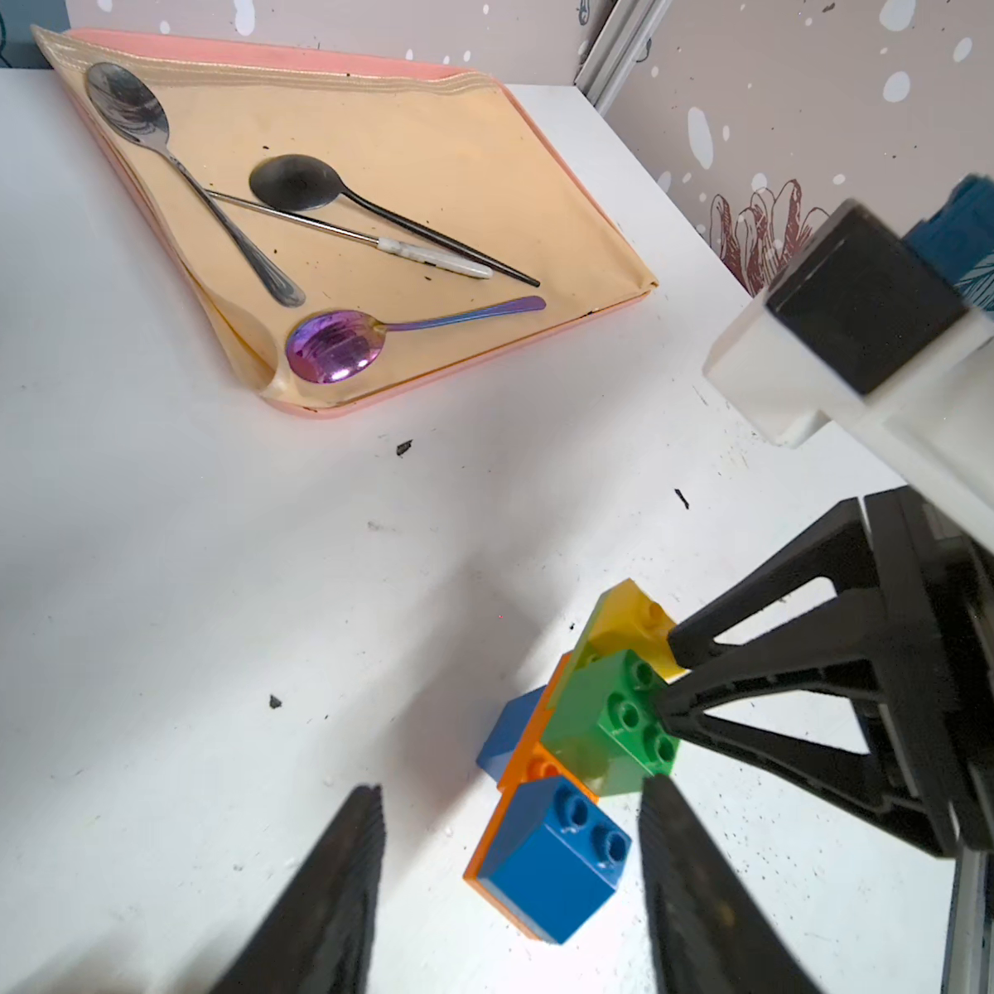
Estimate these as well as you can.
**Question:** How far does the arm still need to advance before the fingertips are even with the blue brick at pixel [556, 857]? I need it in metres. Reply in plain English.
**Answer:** For the fingertips to be even with the blue brick at pixel [556, 857], the arm must advance 0.036 metres.

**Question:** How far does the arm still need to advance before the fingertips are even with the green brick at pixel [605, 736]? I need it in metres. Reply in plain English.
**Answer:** For the fingertips to be even with the green brick at pixel [605, 736], the arm must advance 0.067 metres.

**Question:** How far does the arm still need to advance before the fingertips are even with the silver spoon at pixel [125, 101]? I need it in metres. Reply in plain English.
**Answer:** For the fingertips to be even with the silver spoon at pixel [125, 101], the arm must advance 0.304 metres.

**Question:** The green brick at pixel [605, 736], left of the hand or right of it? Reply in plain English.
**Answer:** To center on the green brick at pixel [605, 736], the arm must translate right.

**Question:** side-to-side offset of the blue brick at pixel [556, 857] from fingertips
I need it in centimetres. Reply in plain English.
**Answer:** Centering the tool tip on the blue brick at pixel [556, 857] calls for a sideways translation of 1.4 centimetres right.

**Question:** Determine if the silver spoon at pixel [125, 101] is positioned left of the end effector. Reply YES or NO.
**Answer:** YES.

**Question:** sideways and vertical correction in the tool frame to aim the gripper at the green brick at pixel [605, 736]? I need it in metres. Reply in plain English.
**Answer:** The in-plane displacement from the gripper axis to the green brick at pixel [605, 736] amounts to 0.033 metres right and 0.064 metres down.

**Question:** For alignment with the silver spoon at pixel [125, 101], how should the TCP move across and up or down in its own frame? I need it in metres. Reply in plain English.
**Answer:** To line the gripper up with the silver spoon at pixel [125, 101] in its own frame, it should move 0.211 metres left and 0.127 metres up.

